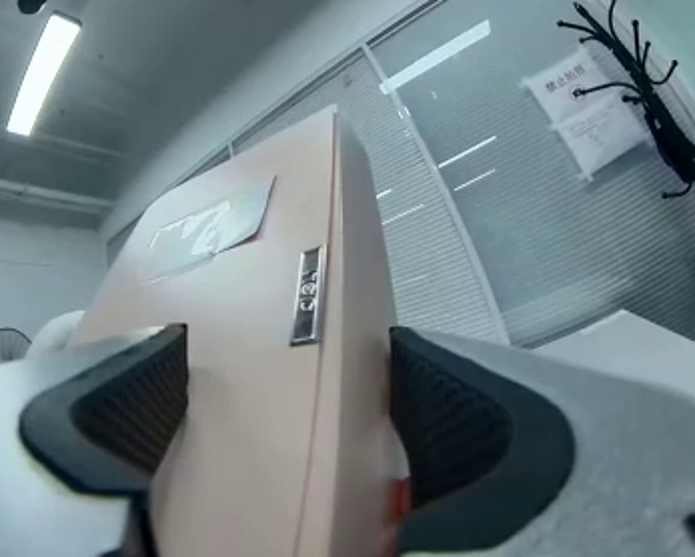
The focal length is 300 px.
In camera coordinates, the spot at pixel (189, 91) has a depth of 1.86 metres.
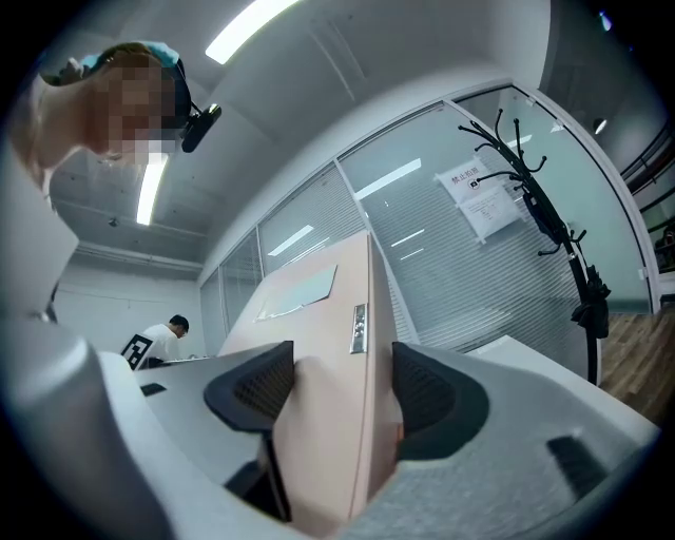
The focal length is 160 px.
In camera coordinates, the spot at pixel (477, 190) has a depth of 0.66 metres.
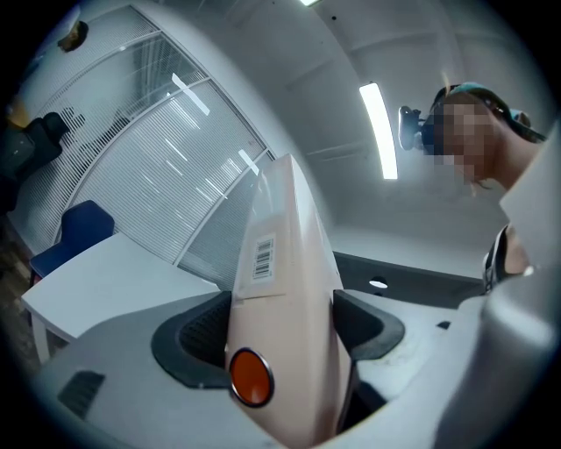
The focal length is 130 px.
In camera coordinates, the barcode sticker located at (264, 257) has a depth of 0.11 metres.
